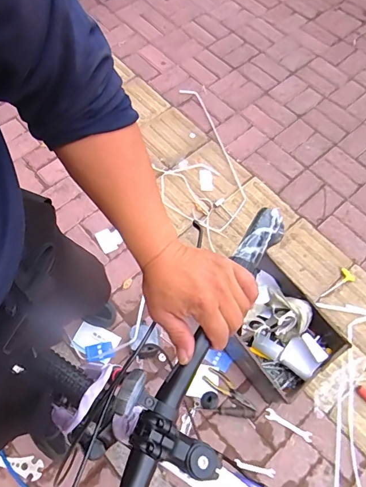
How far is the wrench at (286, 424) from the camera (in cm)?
121.3
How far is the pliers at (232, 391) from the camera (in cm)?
124.5
